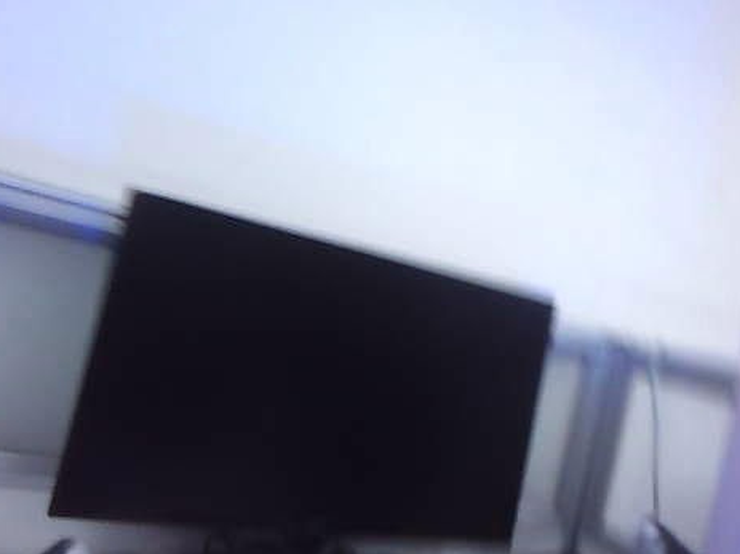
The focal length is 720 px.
<question>Distance of the spot at pixel (330,387) from the lens? Answer in a sentence.</question>
<answer>Its depth is about 82.5 centimetres.</answer>
<question>Is it the case that the spot at pixel (721,411) lies farther from the camera than the spot at pixel (143,232)? Answer yes or no.</question>
<answer>Yes.</answer>
<question>Who is nearer to the camera, the spot at pixel (64,189) or the spot at pixel (349,238)? Answer in a sentence.</question>
<answer>The closer one is the spot at pixel (64,189).</answer>
<question>From where this photo was taken, how far away is the spot at pixel (568,72)? Answer in a sentence.</question>
<answer>It's roughly 105.9 centimetres from the lens.</answer>
<question>So how far away from us is the spot at pixel (390,142) in this picture? Tell me briefly.</question>
<answer>Around 96.7 centimetres.</answer>
<question>Estimate the true distance between the spot at pixel (64,189) and the spot at pixel (568,72). Tell me briefly.</question>
<answer>Around 70.3 centimetres.</answer>
